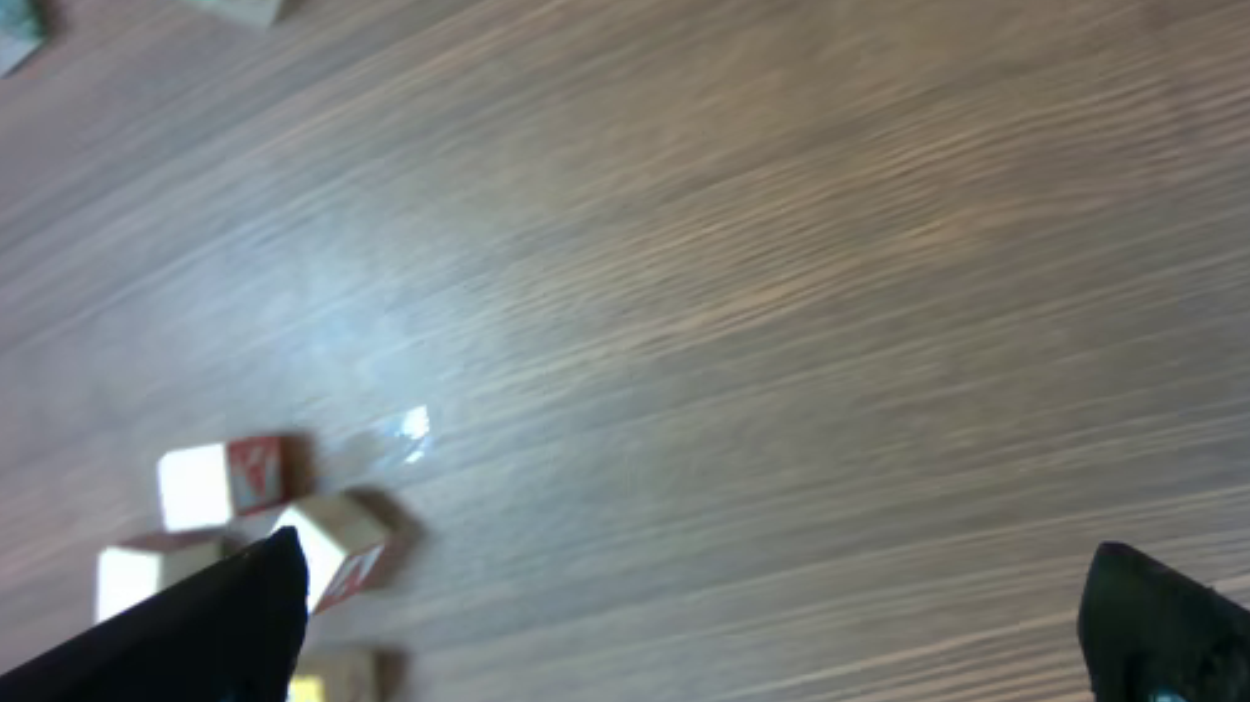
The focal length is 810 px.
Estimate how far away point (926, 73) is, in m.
0.267
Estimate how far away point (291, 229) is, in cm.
33.0
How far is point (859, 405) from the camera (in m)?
0.269
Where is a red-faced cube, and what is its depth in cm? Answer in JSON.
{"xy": [219, 477], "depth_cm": 29.9}
